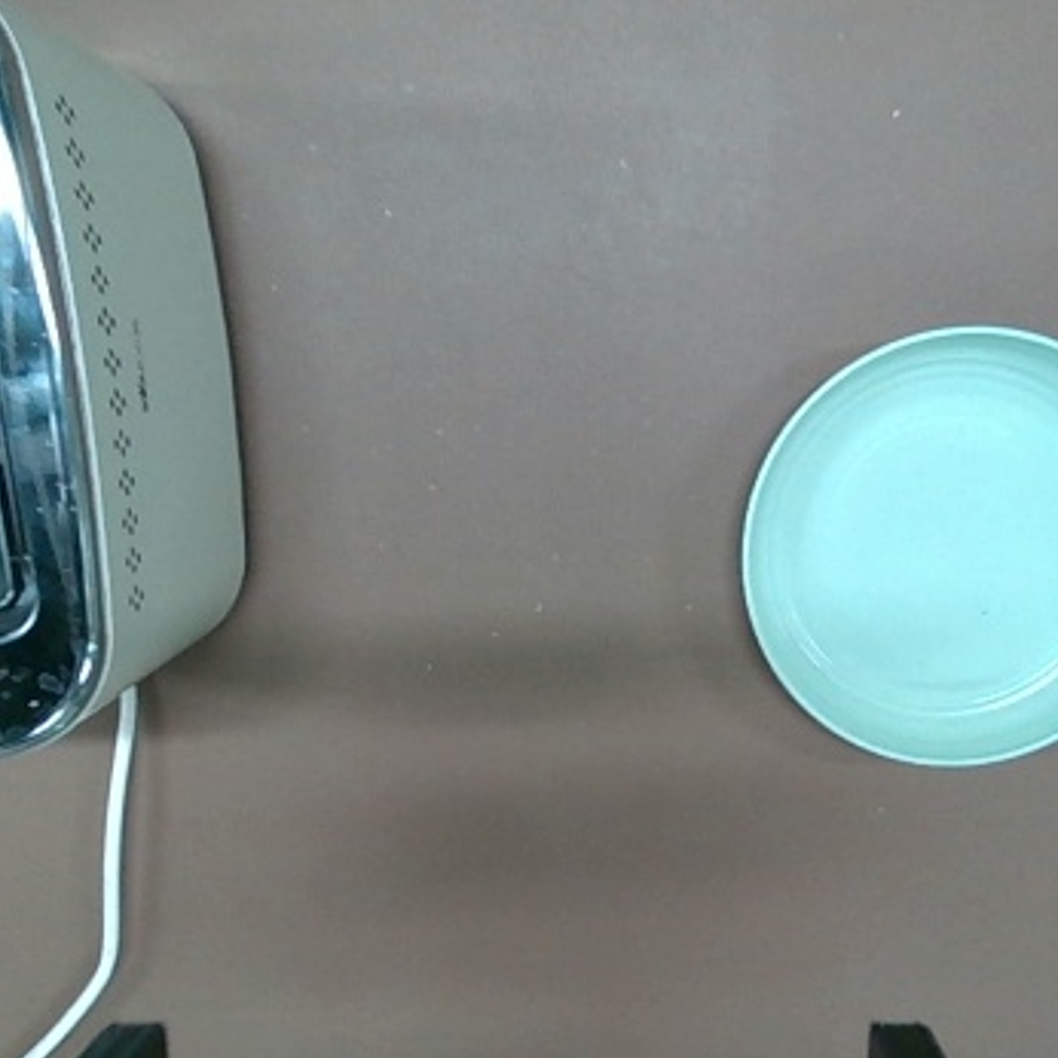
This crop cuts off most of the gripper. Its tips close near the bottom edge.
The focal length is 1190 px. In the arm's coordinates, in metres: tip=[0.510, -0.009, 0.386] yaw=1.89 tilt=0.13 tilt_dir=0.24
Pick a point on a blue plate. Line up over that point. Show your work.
Blue plate: at (964, 533)
Where the gripper would land: (582, 546)
Offset right in the image: about 0.176 m
Offset up in the image: about 0.003 m
Image right, in the arm's axes = (cos(yaw), sin(yaw)) = (cos(1.89), sin(1.89)) = (-0.314, 0.949)
Image up, in the arm's axes = (-sin(yaw), cos(yaw)) = (-0.949, -0.314)
Move = offset right * image right + offset up * image up = 0.176 * (-0.314, 0.949) + 0.003 * (-0.949, -0.314) = (-0.058, 0.166) m
New position = tip + move = (0.510, -0.009) + (-0.058, 0.166) = (0.452, 0.157) m
Length of the move = sqrt((-0.058)^2 + 0.166^2) = 0.176 m
Lined up before the move (within 0.02 m)? 0.176 >= 0.02, so no
